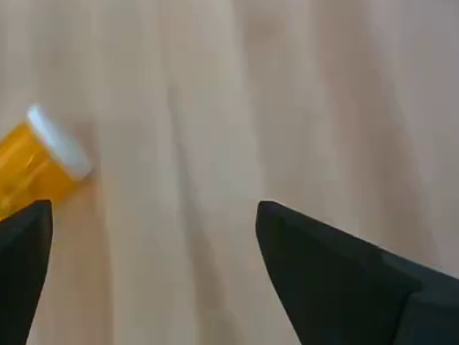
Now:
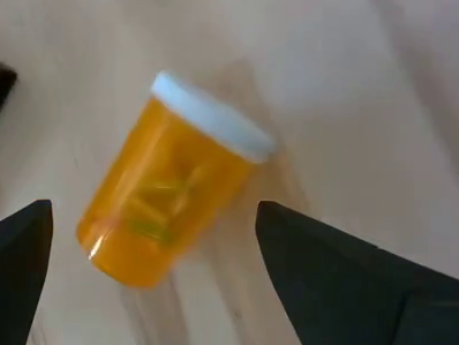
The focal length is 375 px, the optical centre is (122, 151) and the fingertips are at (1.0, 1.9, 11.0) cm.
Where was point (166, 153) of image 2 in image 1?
[21, 156]
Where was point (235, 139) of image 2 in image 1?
[67, 159]
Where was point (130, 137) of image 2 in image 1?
[2, 141]
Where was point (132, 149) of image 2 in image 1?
[1, 149]
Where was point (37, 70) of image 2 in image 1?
out of view
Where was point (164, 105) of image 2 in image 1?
[29, 128]
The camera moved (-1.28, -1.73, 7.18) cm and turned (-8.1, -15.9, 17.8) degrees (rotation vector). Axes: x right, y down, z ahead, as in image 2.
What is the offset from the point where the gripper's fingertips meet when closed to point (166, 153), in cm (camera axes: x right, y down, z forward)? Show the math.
Same point in image 1: (21, 156)
Lens distortion: small
With the camera's turn undone = (21, 156) rotated by (8.1, 15.9, -17.8) degrees = (124, 118)
Disparity in x = 124 − 166 = -42 px
Pixels from centre = 124 − 122 = 2 px
Depth = (focal length × move right − pixels from centre × move ahead) ÷ disparity = (375 × (-1.28) − 2 × 7.18) ÷ (-42) = (-480 − 14.36) ÷ (-42) = -494.36 ÷ (-42) = 11.8 cm
Right of the camera = (x − centre x) × depth ÷ focal length = (166 − 122) × 11.8 ÷ 375 = 1.4 cm
Down from the camera = (y − centre y) × depth ÷ focal length = (153 − 151) × 11.8 ÷ 375 = 0.1 cm
From the fingertips = (right, down, depth) − fingertips = (1.4, 0.1, 11.8) − (1.0, 1.9, 11.0) = (0.4, -1.8, 0.8) cm
Is that point where the fingertips would close? maybe
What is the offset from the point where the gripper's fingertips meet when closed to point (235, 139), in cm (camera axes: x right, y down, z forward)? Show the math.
Same point in image 1: (67, 159)
Lens distortion: small
With the camera's turn undone = (67, 159) rotated by (8.1, 15.9, -17.8) degrees = (167, 107)
Disparity in x = 167 − 235 = -68 px
Pixels from centre = 167 − 122 = 45 px
Depth = (focal length × move right − pixels from centre × move ahead) ÷ disparity = (375 × (-1.28) − 45 × 7.18) ÷ (-68) = (-480 − 323.1) ÷ (-68) = -803.1 ÷ (-68) = 11.8 cm
Right of the camera = (x − centre x) × depth ÷ focal length = (235 − 122) × 11.8 ÷ 375 = 3.6 cm
Down from the camera = (y − centre y) × depth ÷ focal length = (139 − 151) × 11.8 ÷ 375 = -0.4 cm
From the fingertips = (right, down, depth) − fingertips = (3.6, -0.4, 11.8) − (1.0, 1.9, 11.0) = (2.6, -2.3, 0.8) cm
Is that point where the fingertips would close? no
